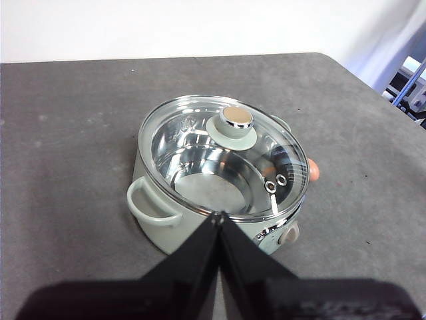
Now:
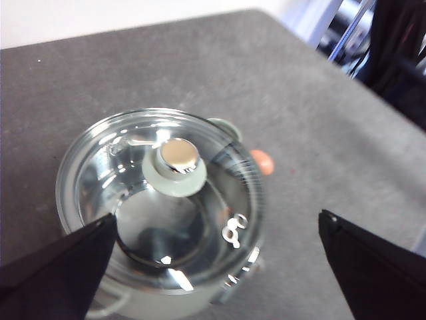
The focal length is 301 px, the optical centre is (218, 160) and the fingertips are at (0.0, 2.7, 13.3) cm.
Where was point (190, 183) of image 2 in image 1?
[242, 141]
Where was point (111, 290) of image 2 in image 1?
[169, 209]
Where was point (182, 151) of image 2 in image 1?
[239, 115]
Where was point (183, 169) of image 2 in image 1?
[238, 125]
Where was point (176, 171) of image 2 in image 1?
[233, 126]
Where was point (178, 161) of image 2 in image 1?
[235, 120]
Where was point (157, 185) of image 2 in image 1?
[216, 139]
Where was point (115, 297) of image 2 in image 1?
[171, 215]
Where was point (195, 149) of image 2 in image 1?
[250, 115]
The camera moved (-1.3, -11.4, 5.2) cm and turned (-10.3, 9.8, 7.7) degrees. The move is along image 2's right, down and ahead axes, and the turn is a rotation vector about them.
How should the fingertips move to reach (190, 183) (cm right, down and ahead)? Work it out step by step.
Same point in image 1: (242, 141)
Lens distortion: small
Corrected for the turn = (242, 141) rotated by (10.3, -9.8, -7.7) degrees = (184, 86)
Disparity in y = 86 - 183 = -97 px
Pixels from centre = 86 - 160 = -74 px
Depth = (focal length × move down - pixels from centre × move ahead) / disparity = (301 × (-11.4) - (-74) × 5.2) / (-97) = (-3431.4 - (-384.8)) / (-97) = -3046.6 / (-97) = 31.4 cm
Right of the camera = (x - centre x) × depth / focal length = (190 - 218) × 31.4 / 301 = -2.9 cm
Down from the camera = (y - centre y) × depth / focal length = (183 - 160) × 31.4 / 301 = 2.4 cm
From the fingertips = (right, down, depth) - fingertips = (-2.9, 2.4, 31.4) - (0.0, 2.7, 13.3) = (-2.9, -0.3, 18.1) cm
If I closed now, would that point be between the fingertips? no
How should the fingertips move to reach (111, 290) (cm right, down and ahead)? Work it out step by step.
Same point in image 1: (169, 209)
Lens distortion: small
Corrected for the turn = (169, 209) rotated by (10.3, -9.8, -7.7) degrees = (119, 165)
Disparity in y = 165 - 290 = -125 px
Pixels from centre = 165 - 160 = 5 px
Depth = (focal length × move down - pixels from centre × move ahead) / disparity = (301 × (-11.4) - 5 × 5.2) / (-125) = (-3431.4 - 26) / (-125) = -3457.4 / (-125) = 27.7 cm
Right of the camera ≈ -9.7 cm
Down from the camera ≈ 11.8 cm
From the fingertips = (right, down, depth) - fingertips = (-9.7, 11.8, 27.7) - (0.0, 2.7, 13.3) = (-9.7, 9.1, 14.4) cm
If I closed now, would that point be between the fingertips? no
